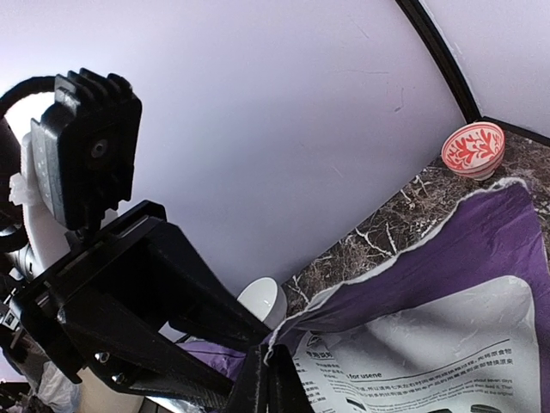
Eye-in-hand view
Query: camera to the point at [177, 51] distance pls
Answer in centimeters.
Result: 44.3 cm
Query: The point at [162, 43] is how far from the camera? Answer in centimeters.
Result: 43.4 cm
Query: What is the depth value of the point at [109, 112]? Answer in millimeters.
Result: 78 mm
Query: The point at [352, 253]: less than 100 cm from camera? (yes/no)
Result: Yes
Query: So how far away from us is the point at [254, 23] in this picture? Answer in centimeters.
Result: 43.7 cm
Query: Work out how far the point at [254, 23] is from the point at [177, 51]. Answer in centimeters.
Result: 14.1 cm
